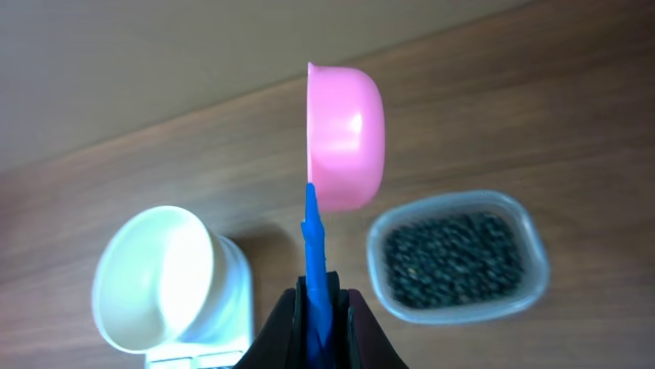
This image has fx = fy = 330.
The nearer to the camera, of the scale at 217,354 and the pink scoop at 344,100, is the pink scoop.
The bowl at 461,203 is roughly 6.3 inches across.
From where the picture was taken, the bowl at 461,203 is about 13.5 inches away.
